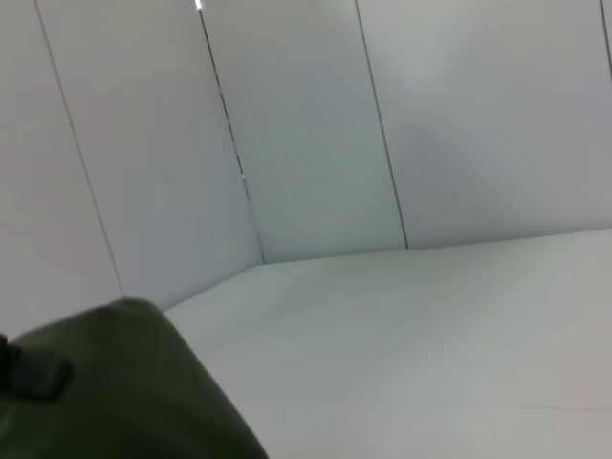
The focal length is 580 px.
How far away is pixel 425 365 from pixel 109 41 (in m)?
0.867

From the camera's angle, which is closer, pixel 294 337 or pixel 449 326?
pixel 449 326

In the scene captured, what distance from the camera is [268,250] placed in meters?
1.349

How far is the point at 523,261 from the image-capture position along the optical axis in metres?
0.868

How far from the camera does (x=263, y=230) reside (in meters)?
1.342

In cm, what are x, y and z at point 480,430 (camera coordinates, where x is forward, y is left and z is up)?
(44.6, -12.9, -15.2)

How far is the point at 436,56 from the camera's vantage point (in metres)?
0.998

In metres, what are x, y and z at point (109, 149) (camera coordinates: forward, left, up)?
(1.078, 0.374, 0.152)

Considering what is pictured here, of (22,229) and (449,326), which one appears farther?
(22,229)

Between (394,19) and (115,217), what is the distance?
61.8 centimetres

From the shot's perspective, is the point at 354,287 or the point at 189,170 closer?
the point at 354,287

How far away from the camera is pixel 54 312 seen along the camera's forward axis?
3.194 ft

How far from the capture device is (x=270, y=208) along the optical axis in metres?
1.311

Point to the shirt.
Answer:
(125, 392)

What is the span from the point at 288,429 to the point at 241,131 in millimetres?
887

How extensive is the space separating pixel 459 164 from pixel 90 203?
0.658 metres

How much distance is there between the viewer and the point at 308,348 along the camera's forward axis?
72.5 centimetres

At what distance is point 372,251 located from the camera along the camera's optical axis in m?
1.177
